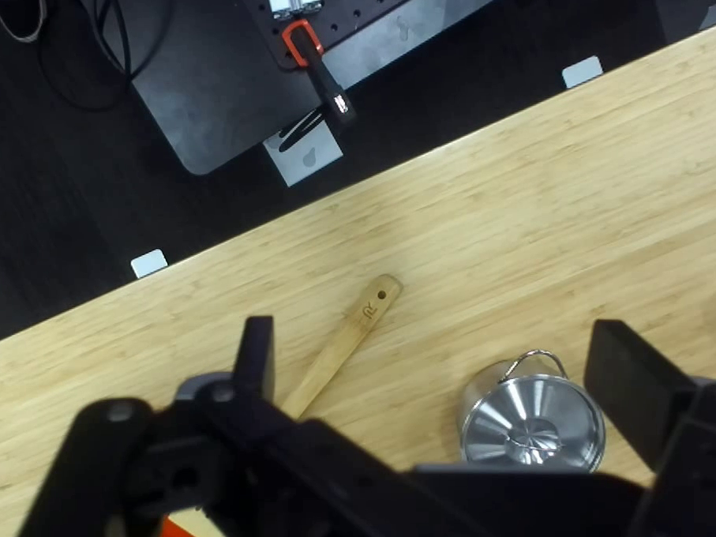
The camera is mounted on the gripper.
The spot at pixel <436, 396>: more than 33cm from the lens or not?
Yes

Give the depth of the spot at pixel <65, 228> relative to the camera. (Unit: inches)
53.4in

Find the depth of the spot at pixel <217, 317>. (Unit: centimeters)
52.7cm

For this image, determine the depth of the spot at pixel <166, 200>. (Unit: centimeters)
134.9cm

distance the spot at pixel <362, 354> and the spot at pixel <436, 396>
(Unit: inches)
3.2in

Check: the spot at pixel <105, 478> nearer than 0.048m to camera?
No

